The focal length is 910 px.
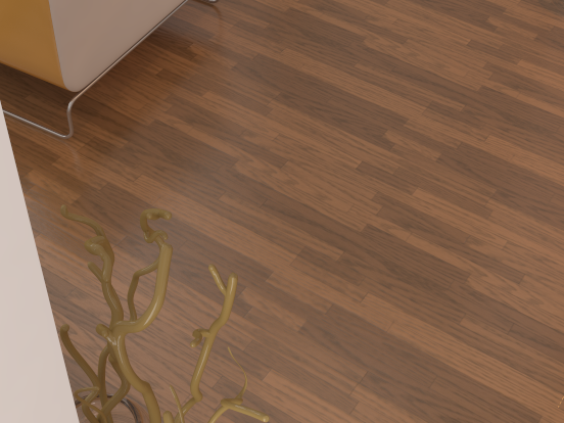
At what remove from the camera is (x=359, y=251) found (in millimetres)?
2592

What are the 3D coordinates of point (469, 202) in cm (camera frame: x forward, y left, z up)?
(274, -57, 3)

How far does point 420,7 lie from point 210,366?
178 cm

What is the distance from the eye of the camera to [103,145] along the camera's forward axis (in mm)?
2864

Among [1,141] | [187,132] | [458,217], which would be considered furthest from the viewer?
[187,132]

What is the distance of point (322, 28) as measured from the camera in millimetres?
3336

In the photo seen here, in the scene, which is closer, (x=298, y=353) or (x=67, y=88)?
(x=298, y=353)

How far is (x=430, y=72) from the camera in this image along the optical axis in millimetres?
3176

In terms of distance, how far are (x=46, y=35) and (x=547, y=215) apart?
1558 millimetres

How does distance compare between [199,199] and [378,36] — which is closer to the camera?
[199,199]

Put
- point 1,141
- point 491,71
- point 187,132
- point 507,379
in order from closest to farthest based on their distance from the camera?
point 1,141 < point 507,379 < point 187,132 < point 491,71

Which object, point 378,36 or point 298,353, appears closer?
point 298,353

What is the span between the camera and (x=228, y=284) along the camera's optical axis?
116 centimetres

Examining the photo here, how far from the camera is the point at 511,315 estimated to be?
2.45m

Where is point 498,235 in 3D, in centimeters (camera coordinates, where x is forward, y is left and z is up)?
(265, -63, -7)

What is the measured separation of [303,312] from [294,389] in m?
0.24

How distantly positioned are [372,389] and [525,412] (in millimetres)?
381

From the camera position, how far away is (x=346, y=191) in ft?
9.04

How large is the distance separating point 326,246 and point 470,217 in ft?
1.49

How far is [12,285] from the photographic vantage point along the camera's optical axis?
0.68 meters

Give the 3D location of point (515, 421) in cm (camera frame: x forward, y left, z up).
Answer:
(223, -57, -51)

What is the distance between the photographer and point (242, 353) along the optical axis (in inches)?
92.2

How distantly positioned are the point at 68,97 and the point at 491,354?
1.60m
